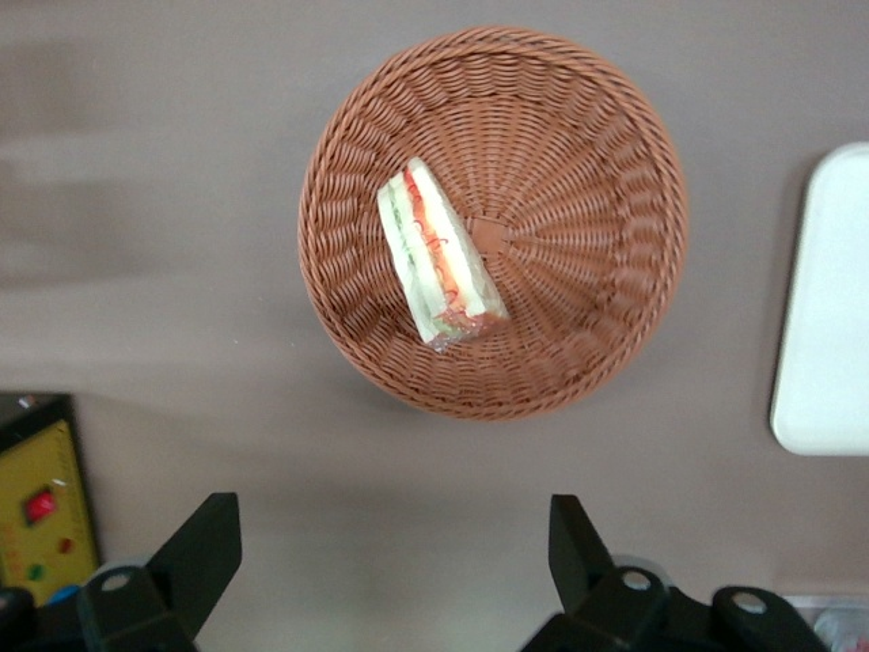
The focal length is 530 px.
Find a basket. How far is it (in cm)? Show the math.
Pixel: (584, 205)
Endpoints: (352, 363), (631, 85)
Apparent size = √((631 − 352)² + (363 − 85)²) = 394 px
Actual size ≈ 29.1 cm
Distance = focal length × actual size / apparent size = 530 × 29.1 / 394 = 39.1 cm
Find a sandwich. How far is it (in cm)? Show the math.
Pixel: (435, 265)
Endpoints: (396, 271), (467, 235)
Apparent size = √((467 − 396)² + (271 − 235)²) = 80 px
Actual size ≈ 5.6 cm
Distance = focal length × actual size / apparent size = 530 × 5.6 / 80 = 37.1 cm
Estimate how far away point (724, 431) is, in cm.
48.7
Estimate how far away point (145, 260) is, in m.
0.470
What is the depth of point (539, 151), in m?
0.414
